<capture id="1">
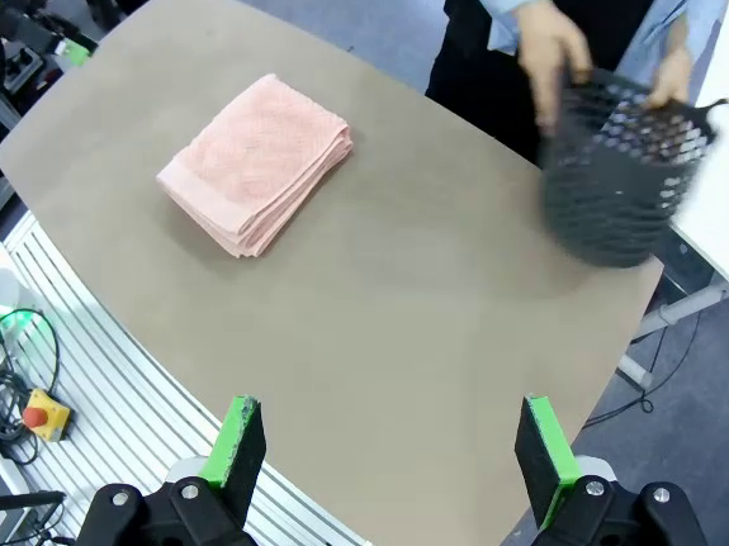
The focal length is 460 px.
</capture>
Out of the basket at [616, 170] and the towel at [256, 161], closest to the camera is the basket.
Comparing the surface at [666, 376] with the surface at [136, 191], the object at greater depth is the surface at [666, 376].
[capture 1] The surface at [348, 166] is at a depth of 0.695 metres.
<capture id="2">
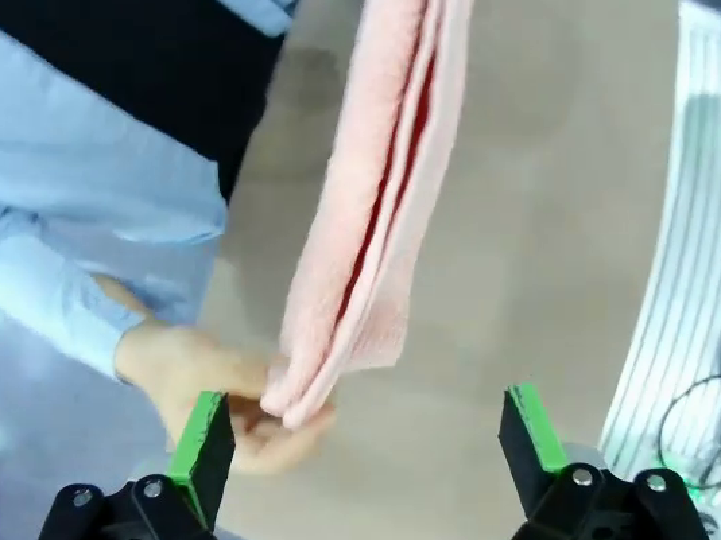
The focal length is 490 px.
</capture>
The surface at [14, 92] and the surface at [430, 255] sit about 0.527 metres from each other.
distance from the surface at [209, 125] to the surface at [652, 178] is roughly 0.610 metres
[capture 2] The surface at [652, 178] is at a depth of 0.572 metres.
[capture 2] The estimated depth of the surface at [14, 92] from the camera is 0.367 metres.
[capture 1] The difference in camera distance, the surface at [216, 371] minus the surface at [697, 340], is -0.876 metres.
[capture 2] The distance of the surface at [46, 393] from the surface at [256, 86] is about 1.907 metres.
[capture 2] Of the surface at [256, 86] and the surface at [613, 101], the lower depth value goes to the surface at [613, 101].
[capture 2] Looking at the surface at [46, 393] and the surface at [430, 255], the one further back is the surface at [46, 393].
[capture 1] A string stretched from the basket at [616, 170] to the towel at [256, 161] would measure 0.480 metres.
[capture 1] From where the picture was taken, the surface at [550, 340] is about 0.604 metres away.
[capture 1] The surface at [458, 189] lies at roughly 0.679 metres from the camera.
